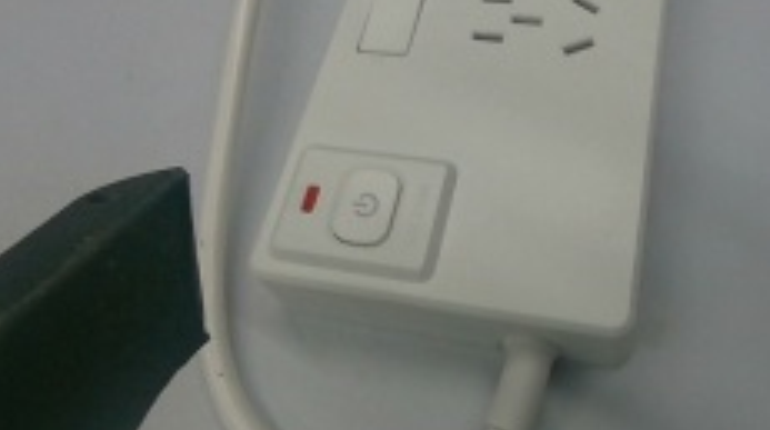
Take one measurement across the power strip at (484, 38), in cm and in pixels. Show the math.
True size ≈ 8.4 cm
Endpoints: (336, 23), (658, 57)
Size in the image = √((658 − 336)² + (57 − 23)²) = 324 px
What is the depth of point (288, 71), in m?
0.221
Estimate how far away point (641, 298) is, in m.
0.173
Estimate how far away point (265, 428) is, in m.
0.166
